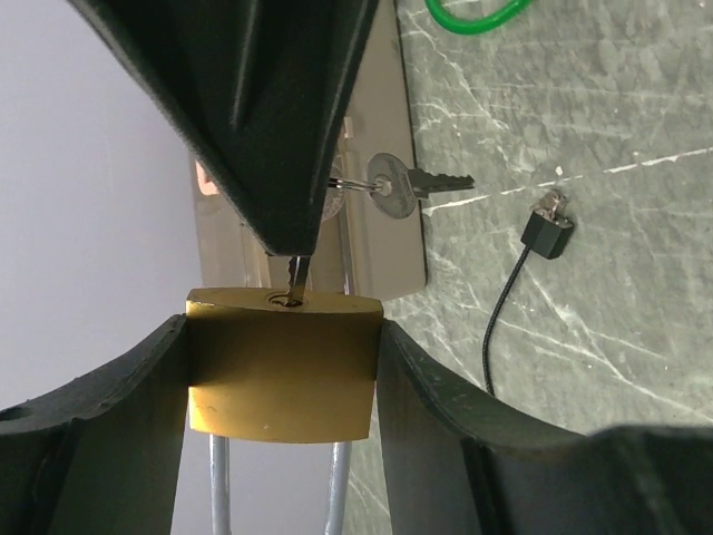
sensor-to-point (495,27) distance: 46 centimeters.
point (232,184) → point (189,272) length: 62 centimeters.
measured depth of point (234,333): 13 centimeters.
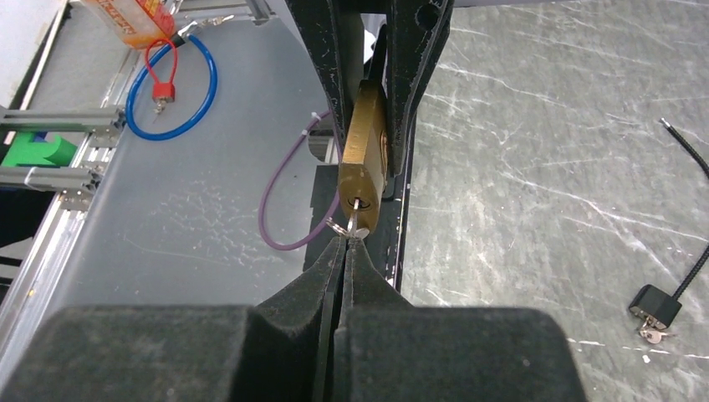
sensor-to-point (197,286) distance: 49 centimeters.
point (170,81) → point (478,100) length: 52 centimeters.
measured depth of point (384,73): 17 centimeters.
